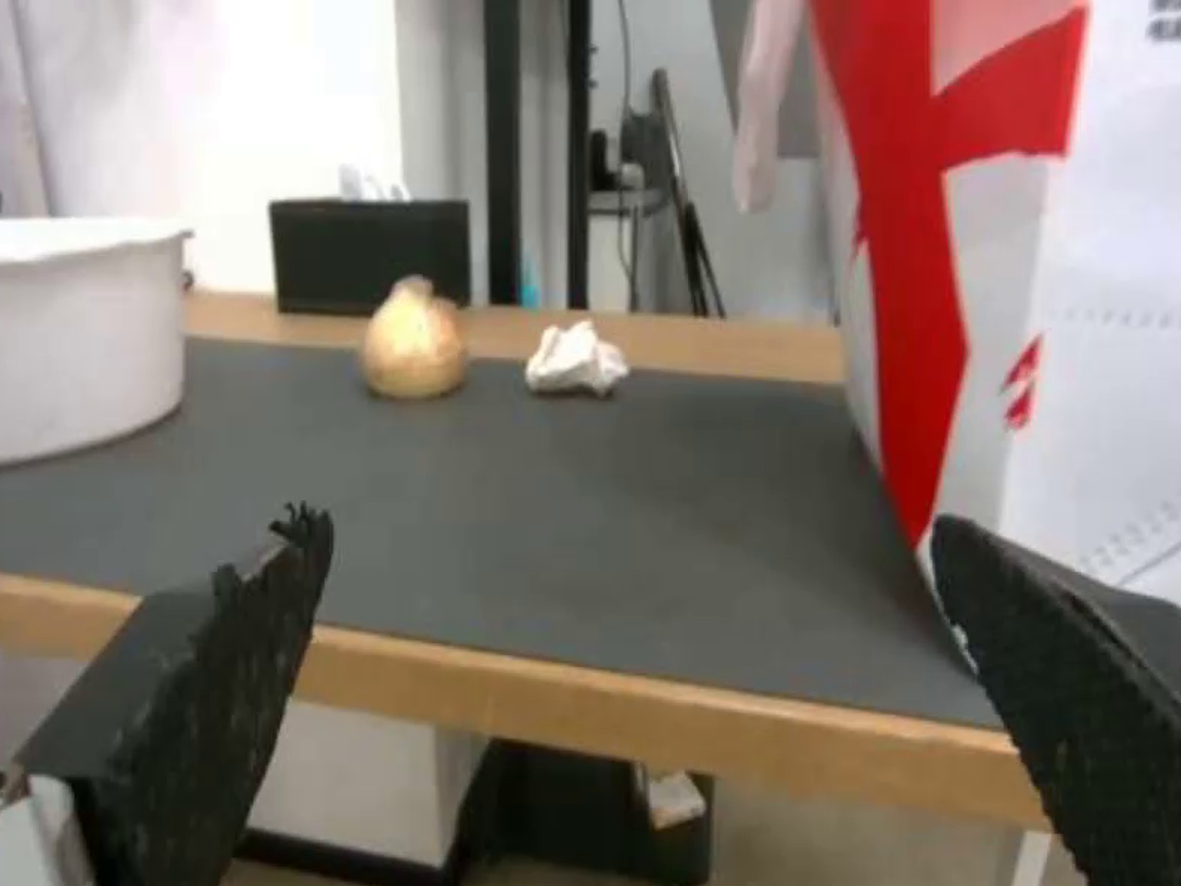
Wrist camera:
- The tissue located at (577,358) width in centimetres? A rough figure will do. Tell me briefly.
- Measured across, the tissue located at (577,358) comes to 5 cm.
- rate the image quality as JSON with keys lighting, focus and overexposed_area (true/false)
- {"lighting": "bright indoor", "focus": "soft, slightly blurry", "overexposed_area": true}
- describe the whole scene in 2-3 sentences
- Two dark, worn gripper fingers reach toward a wood-edged table with a dark grey top. On it are a white round container at left, a yellowish onion, a crumpled white wad, a black tissue box at the back and a large red-and-white item at right. Behind the table are pale walls, dark vertical posts and some cables and equipment.
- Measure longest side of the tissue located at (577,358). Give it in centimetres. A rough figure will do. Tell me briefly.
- At full length, the tissue located at (577,358) measures close to 7 cm.
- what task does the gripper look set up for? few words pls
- Probably tabletop pick-up or tidying.
